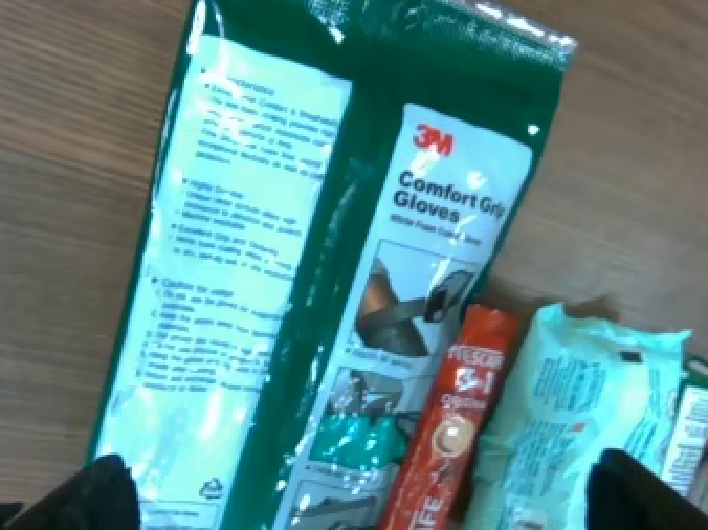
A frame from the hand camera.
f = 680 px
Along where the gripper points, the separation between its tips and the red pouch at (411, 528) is 11.9 centimetres.
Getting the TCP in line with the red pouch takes 1.7 centimetres to the right and 14.1 centimetres down.
